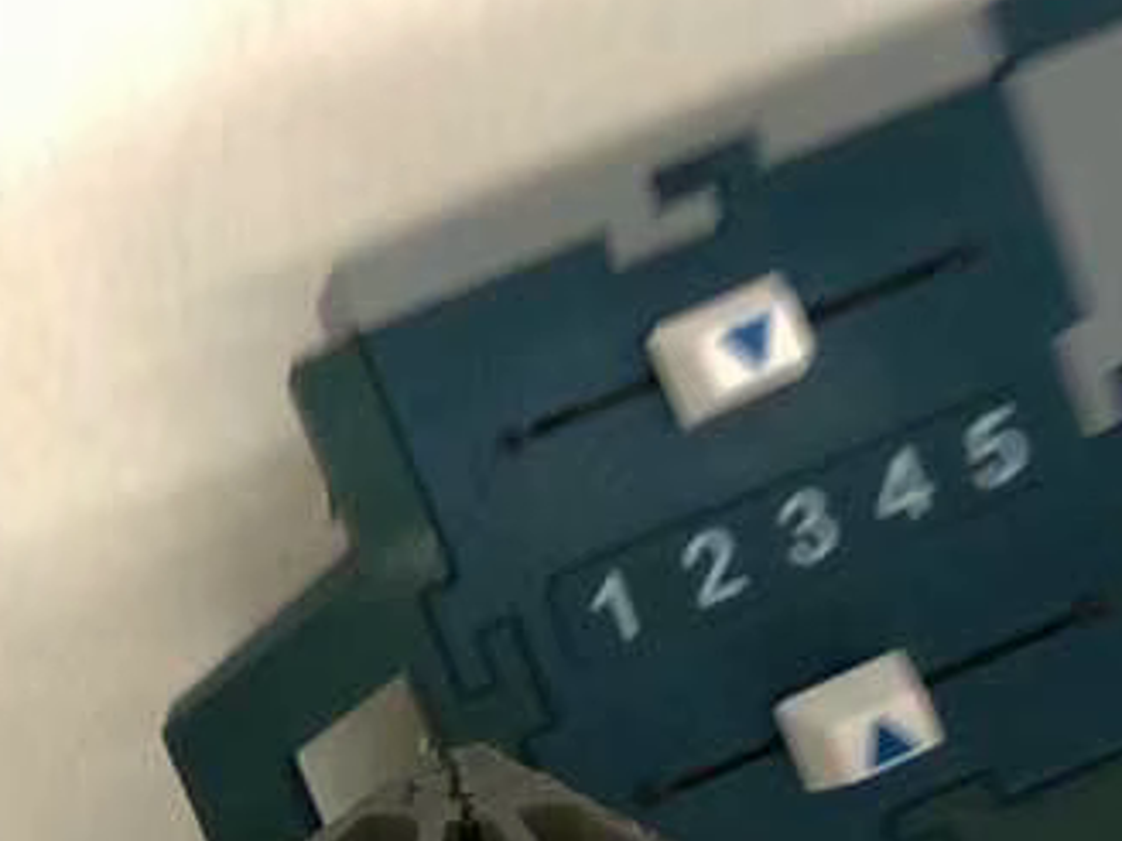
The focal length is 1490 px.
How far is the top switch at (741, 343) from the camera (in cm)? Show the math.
Real span ≈ 2.1 cm
Opposite edges: (662, 379), (806, 315)
Span in pixels = √((806 − 662)² + (379 − 315)²) = 158 px
Depth = focal length × real span ÷ span in pixels = 1490 × 2.1 ÷ 158 = 19.8 cm
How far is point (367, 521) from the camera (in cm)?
21.0
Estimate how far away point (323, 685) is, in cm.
21.2
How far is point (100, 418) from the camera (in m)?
0.294
